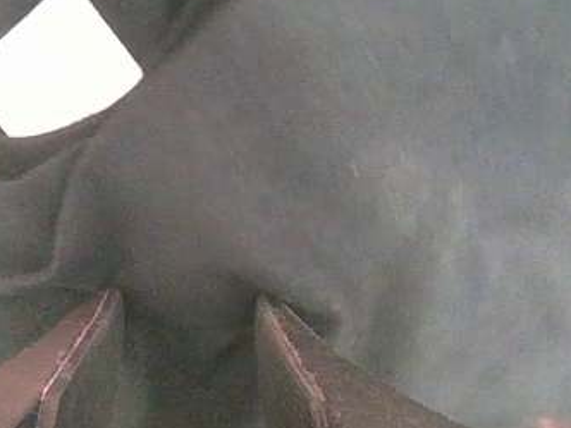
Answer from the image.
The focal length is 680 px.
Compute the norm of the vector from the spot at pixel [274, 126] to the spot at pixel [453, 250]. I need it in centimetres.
Around 5.3 cm.
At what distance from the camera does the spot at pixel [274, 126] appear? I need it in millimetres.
Around 138 mm.
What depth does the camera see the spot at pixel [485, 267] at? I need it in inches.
Around 6.6 in.
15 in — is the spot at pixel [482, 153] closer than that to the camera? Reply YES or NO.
YES.
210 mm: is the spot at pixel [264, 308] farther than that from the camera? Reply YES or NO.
NO.
